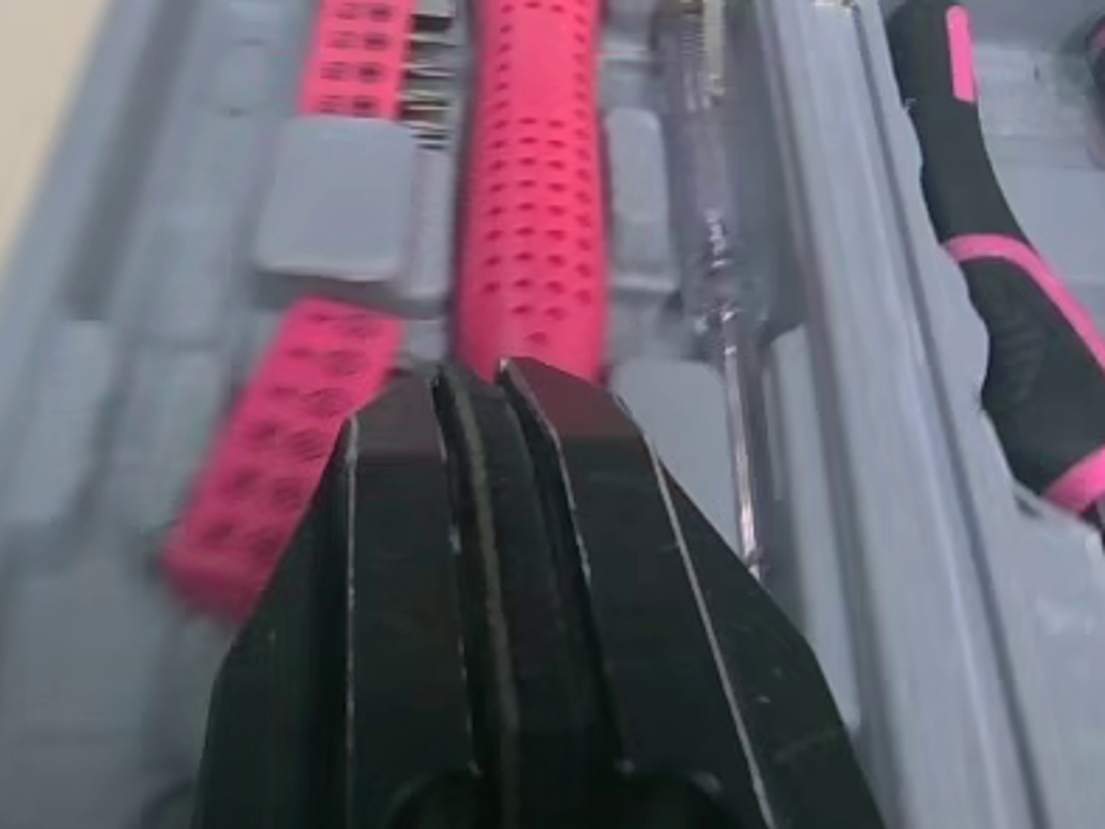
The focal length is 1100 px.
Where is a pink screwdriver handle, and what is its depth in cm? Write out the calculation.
Pixel: (532, 231)
Endpoints: (470, 160), (600, 160)
Size in the image = 600 − 470 = 130 px
Real size ≈ 2.0 cm
Distance = focal length × real size / size in the image = 1100 × 2.0 / 130 = 16.9 cm
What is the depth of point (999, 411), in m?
0.150
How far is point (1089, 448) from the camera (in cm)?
14.4
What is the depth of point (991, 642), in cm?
12.8
